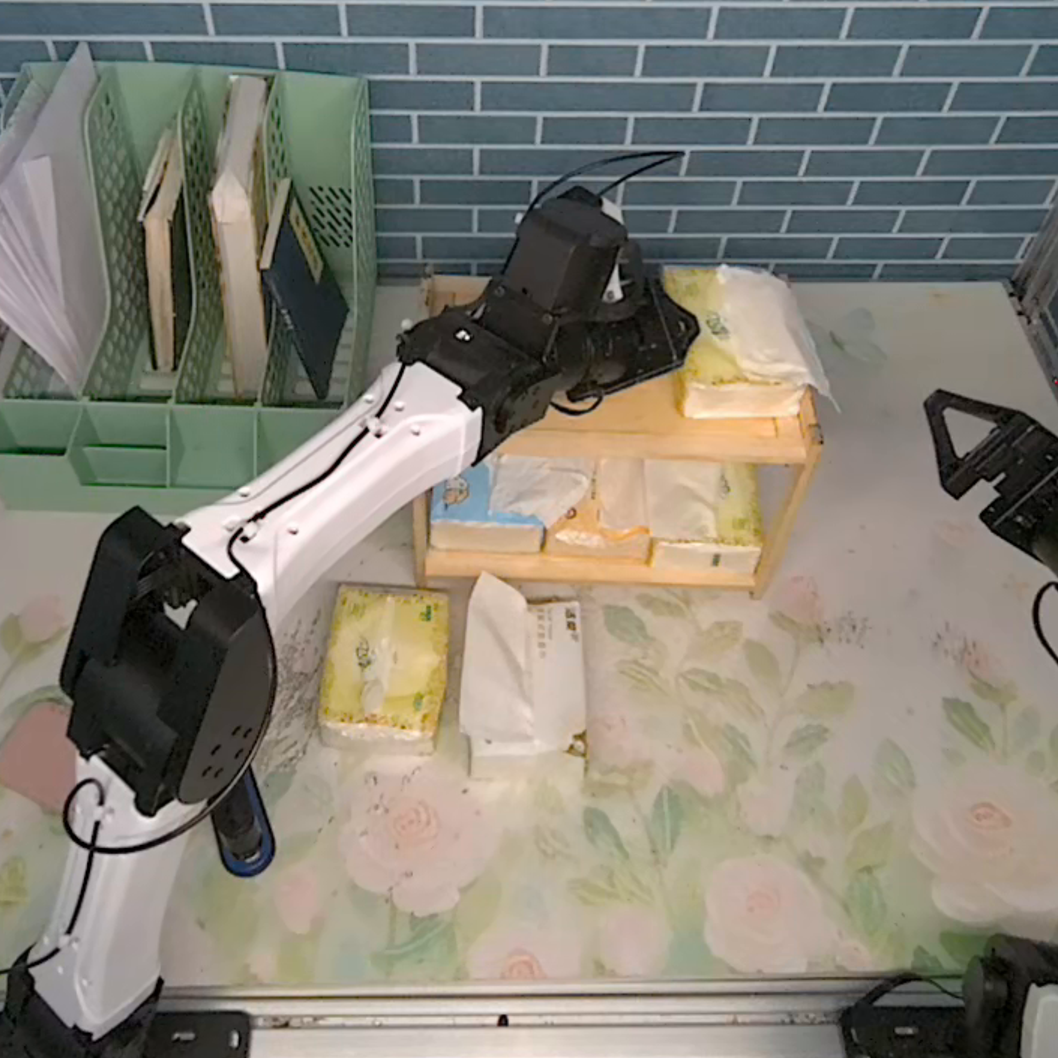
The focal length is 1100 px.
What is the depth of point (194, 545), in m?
0.531
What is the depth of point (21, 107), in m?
1.022
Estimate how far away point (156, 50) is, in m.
1.045
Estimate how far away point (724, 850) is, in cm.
85.4
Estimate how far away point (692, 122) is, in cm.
110.8
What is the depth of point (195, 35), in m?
1.033
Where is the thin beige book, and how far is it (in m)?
(162, 197), 1.013 m
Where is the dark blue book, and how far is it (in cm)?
(300, 279), 110.7 cm
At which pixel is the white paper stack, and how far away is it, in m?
(26, 245), 0.929 m
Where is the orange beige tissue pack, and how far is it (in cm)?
(584, 529), 96.0 cm
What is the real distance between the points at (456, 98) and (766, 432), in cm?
46.5
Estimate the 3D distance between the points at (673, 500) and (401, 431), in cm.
44.3
